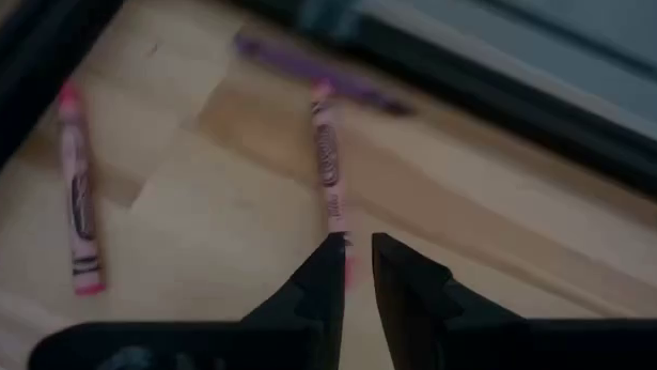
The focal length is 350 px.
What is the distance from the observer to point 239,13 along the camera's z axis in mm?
168

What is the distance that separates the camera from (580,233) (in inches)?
6.56

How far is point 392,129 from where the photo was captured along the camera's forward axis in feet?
0.54

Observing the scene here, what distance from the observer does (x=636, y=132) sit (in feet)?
0.55

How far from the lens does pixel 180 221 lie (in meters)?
0.14

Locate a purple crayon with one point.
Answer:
(317, 75)

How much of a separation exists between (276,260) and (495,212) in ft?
0.34

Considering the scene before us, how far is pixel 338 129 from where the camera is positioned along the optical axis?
6.36 inches

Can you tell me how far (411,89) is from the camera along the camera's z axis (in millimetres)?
172

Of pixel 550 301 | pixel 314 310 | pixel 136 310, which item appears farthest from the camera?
pixel 550 301

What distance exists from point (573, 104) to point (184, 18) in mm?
192

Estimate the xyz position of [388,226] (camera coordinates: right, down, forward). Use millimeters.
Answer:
(27, 18, 154)

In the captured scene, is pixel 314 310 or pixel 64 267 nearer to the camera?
pixel 314 310

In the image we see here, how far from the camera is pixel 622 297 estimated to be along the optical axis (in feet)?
0.53

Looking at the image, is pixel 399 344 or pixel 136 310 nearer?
pixel 399 344

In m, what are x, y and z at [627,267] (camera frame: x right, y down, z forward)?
(0.146, 0.040, 0.166)

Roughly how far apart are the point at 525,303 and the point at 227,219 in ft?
0.45

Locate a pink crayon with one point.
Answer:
[329, 167]

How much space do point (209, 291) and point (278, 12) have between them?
4.93 inches
